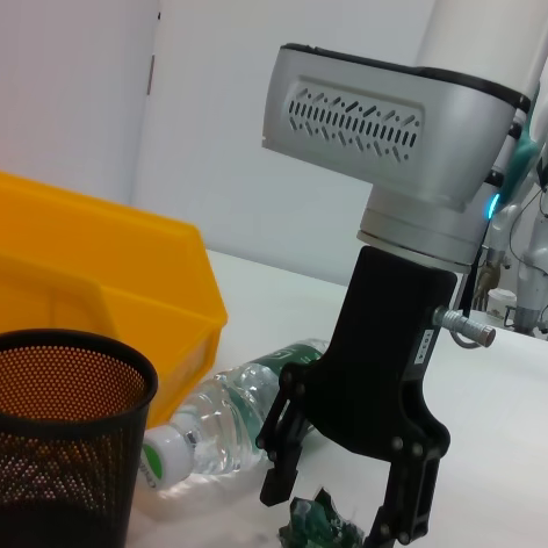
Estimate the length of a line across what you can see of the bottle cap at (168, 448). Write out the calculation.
True size ~ 3.2 cm
Edge pixels: (162, 489), (172, 426)
Size in pixels = sqrt((172 - 162)**2 + (489 - 426)**2) = 64 px
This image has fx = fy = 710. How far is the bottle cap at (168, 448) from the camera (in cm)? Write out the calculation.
Distance from the camera = focal length * true size / size in pixels = 710 * 3.2 / 64 = 35.5 cm
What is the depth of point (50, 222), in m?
0.506
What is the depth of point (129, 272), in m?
0.501
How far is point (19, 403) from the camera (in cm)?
33.7
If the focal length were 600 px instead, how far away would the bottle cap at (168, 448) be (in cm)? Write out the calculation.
Distance from the camera = focal length * true size / size in pixels = 600 * 3.2 / 64 = 30.0 cm
